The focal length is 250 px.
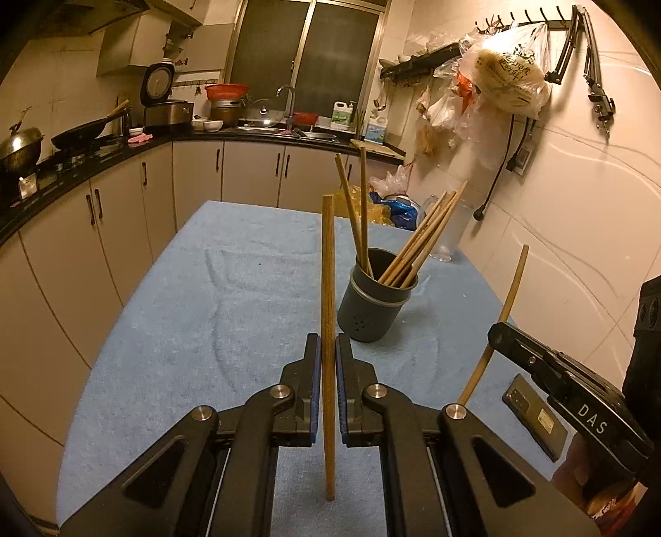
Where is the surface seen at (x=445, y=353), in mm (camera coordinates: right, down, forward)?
(171, 114, 335)

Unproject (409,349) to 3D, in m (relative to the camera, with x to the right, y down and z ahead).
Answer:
(0.112, 0.102, 0.331)

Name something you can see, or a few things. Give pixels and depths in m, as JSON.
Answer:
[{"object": "single wooden chopstick", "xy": [328, 314], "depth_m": 0.110}, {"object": "blue cloth", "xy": [198, 322], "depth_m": 0.289}]

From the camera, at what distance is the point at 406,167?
1.29 m

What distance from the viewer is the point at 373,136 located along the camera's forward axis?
5.311 feet

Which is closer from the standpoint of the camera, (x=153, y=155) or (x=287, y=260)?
(x=287, y=260)

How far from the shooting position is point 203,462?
0.05 metres

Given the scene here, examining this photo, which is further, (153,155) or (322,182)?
(322,182)

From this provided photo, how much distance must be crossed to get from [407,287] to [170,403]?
0.971 ft

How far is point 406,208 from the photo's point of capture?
3.203 feet

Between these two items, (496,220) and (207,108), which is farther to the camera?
(207,108)

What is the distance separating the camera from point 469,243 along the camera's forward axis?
2.589 ft

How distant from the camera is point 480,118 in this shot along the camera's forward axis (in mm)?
555

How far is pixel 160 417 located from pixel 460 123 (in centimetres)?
94.6

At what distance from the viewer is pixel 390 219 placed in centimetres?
97.9

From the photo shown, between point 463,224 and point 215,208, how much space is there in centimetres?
58.1

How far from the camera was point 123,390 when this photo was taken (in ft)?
0.60

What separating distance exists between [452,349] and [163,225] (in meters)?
1.61
